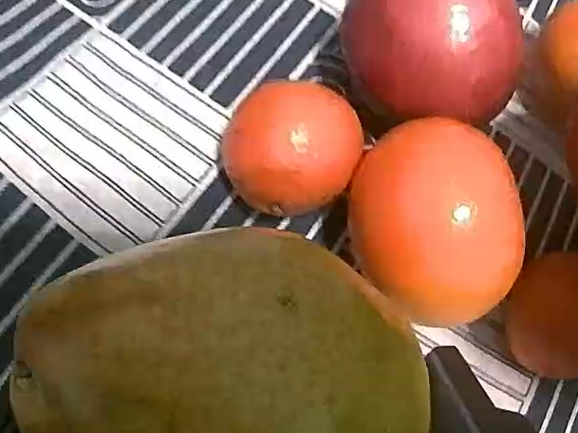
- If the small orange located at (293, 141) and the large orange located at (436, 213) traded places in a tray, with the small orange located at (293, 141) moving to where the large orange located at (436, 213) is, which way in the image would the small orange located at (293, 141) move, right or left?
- Right.
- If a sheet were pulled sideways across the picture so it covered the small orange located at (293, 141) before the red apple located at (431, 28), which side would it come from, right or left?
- Left.
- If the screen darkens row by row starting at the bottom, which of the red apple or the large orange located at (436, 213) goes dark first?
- The large orange.
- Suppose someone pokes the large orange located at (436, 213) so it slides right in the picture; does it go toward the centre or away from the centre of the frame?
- Away from the centre.
